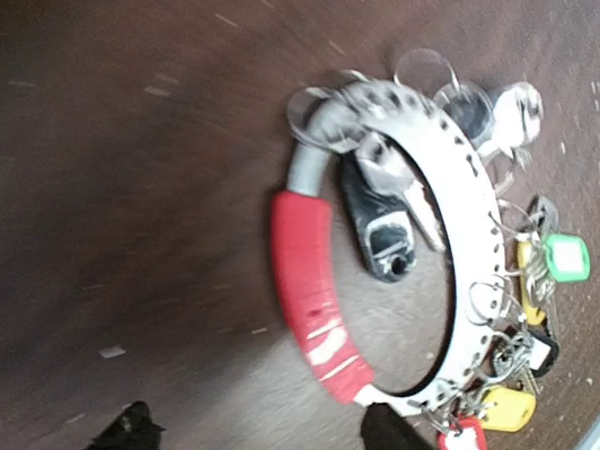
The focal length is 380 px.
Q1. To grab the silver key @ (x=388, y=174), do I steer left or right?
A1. Right

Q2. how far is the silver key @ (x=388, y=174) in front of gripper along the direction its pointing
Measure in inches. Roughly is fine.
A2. 2 in

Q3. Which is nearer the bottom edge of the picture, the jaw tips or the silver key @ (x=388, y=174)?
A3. The jaw tips

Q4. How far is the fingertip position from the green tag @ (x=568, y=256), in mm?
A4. 163 mm

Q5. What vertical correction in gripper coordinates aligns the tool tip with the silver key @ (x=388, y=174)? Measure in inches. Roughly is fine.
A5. Up 2 in

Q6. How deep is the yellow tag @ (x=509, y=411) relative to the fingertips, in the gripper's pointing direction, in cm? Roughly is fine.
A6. 3 cm

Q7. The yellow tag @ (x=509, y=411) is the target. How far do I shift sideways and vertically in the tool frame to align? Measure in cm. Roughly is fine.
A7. Right 12 cm and down 6 cm

